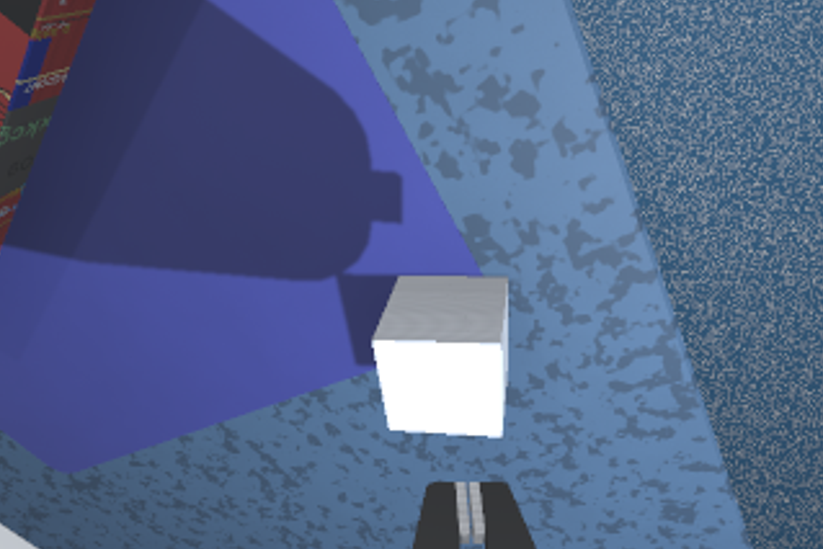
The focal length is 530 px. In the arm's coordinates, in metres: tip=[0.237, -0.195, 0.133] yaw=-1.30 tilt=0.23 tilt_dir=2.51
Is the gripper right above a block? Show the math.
Block: at (445, 354)
Where the gripper would land: (500, 248)
Offset right in the image ≈ -0.016 m
Offset up in the image ≈ -0.020 m
Image right, in the arm's axes = (cos(yaw), sin(yaw)) = (cos(-1.30), sin(-1.30)) = (0.267, -0.964)
Image up, in the arm's axes = (-sin(yaw), cos(yaw)) = (0.964, 0.267)
Move = offset right × image right + offset up × image up = -0.016 × (0.267, -0.964) + (-0.020) × (0.964, 0.267) = (-0.024, 0.010) m
Goal = tip + move = (0.237, -0.195) + (-0.024, 0.010) = (0.213, -0.185) m
Length of the move = √((-0.024)² + 0.010²) = 0.026 m
Lined up (within 0.02 m)? 0.026 ≥ 0.02, so no
